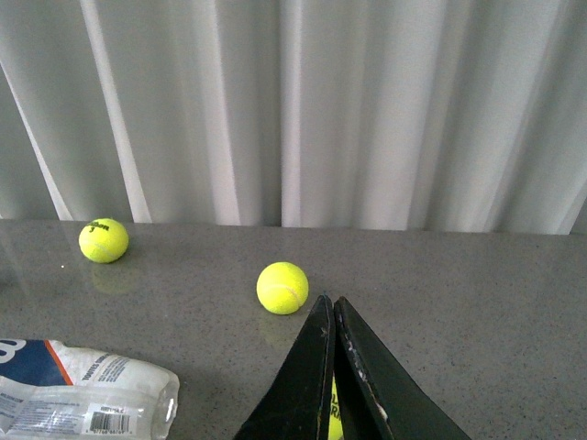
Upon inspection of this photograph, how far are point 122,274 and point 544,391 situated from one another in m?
0.571

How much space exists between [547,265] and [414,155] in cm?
28.4

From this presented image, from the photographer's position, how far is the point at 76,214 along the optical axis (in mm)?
689

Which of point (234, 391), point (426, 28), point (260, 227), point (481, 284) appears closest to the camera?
point (234, 391)

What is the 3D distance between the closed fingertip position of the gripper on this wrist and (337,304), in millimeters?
9

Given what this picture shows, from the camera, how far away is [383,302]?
1.683 ft

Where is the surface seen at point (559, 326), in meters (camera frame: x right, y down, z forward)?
(0.351, 0.135, 0.477)

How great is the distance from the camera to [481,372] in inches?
16.19

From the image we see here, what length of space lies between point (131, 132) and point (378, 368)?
1.996ft

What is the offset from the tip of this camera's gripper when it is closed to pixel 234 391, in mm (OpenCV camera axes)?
(-71, 155, 284)

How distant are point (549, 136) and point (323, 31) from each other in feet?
1.390

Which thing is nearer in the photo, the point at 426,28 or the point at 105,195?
the point at 426,28

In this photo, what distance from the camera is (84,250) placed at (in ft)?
1.815

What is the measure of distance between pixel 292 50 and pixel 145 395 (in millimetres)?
464

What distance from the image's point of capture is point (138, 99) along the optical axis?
0.567 m

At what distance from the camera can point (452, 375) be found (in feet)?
1.339

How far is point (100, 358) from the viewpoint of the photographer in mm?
331

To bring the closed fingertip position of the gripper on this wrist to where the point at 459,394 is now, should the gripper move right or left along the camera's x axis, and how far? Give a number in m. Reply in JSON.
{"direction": "right", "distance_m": 0.169}

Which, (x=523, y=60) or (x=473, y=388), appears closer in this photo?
(x=473, y=388)

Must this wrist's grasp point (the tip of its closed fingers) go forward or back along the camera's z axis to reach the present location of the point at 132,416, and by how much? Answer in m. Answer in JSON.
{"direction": "forward", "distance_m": 0.195}

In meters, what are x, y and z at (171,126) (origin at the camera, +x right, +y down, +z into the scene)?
(-0.206, -0.165, 0.615)

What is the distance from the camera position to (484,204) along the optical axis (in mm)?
656

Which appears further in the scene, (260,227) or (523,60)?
(260,227)

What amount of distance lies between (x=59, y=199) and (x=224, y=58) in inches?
16.28

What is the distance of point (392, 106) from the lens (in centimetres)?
57.3

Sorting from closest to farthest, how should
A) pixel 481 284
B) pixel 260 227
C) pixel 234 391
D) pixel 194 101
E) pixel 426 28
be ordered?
1. pixel 234 391
2. pixel 426 28
3. pixel 481 284
4. pixel 194 101
5. pixel 260 227

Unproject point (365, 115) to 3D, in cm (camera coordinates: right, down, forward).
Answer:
(11.8, -18.0, 60.3)
